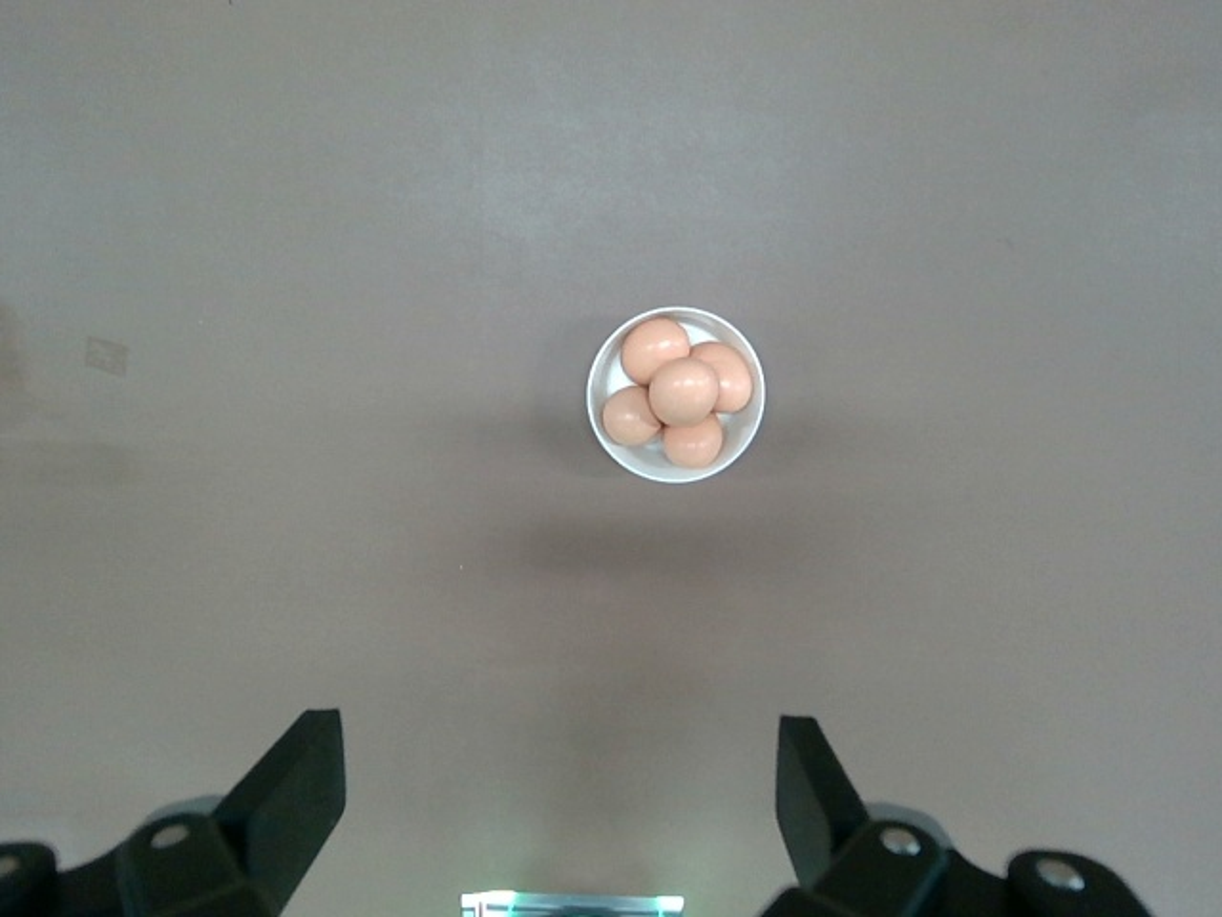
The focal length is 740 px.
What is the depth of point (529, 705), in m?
0.609
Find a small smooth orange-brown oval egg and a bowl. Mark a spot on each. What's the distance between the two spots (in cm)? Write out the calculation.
Small smooth orange-brown oval egg: pixel (655, 342), depth ≈ 48.6 cm
Bowl: pixel (646, 459), depth ≈ 51.4 cm
Difference in the image plane ≈ 7.7 cm
Depth difference = 51.4 - 48.6 = 2.8 cm
Total distance = √(difference in the image plane² + depth difference²) = √(7.7² + 2.8²) = 8.2 cm
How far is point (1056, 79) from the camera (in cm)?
48.8
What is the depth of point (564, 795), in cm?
62.9
